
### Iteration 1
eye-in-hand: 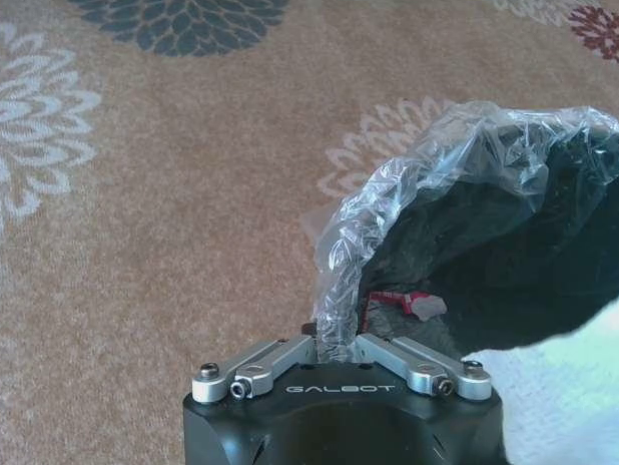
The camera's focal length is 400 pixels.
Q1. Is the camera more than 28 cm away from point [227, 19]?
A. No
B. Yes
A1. B.

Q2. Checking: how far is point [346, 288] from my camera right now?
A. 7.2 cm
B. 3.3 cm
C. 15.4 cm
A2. C.

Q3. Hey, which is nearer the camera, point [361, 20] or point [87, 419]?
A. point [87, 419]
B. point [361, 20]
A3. A.


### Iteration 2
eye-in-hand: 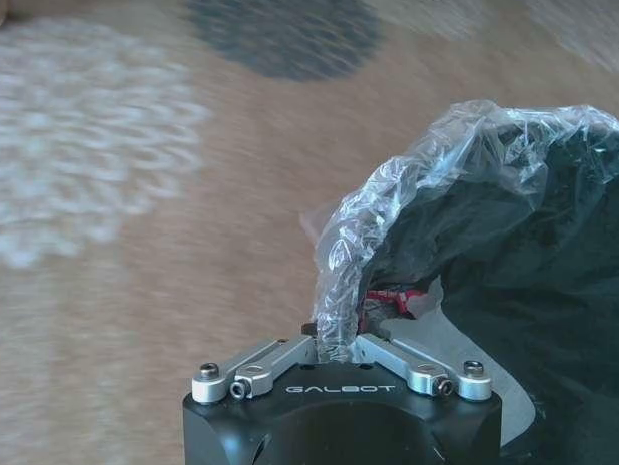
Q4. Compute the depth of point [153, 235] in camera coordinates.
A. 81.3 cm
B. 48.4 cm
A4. B.

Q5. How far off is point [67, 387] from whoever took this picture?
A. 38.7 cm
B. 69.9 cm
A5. A.

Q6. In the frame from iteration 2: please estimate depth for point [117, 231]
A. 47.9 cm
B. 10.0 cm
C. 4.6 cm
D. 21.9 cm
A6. A.

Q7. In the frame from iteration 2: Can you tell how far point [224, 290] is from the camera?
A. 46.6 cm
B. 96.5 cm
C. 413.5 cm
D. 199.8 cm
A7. A.

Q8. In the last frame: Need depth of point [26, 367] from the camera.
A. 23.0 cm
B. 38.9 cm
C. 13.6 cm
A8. B.

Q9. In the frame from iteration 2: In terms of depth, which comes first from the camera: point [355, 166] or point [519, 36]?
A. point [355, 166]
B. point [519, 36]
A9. A.

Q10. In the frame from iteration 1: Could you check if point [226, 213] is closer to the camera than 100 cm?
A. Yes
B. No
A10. A.

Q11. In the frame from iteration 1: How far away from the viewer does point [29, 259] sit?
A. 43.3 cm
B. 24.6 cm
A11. A.

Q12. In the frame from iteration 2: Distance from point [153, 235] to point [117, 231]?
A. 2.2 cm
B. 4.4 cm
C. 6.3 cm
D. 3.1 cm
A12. B.

